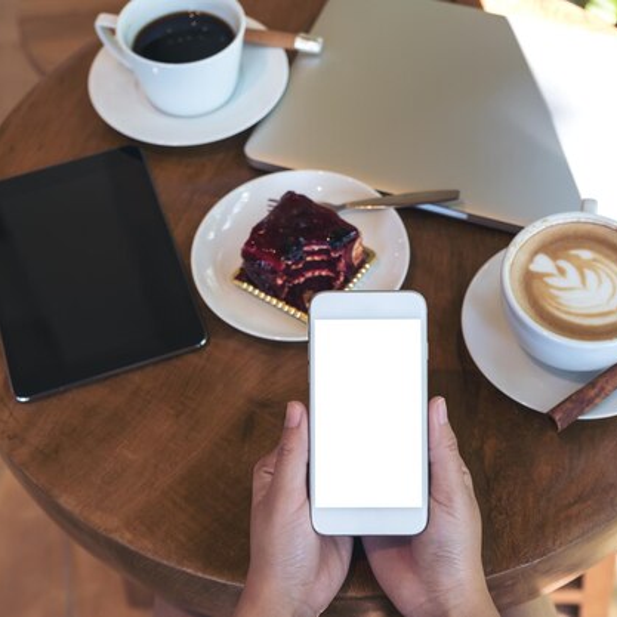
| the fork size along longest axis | 138 millimetres |
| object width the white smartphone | 71 millimetres |
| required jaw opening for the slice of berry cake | 81 millimetres |
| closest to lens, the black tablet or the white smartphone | the white smartphone |
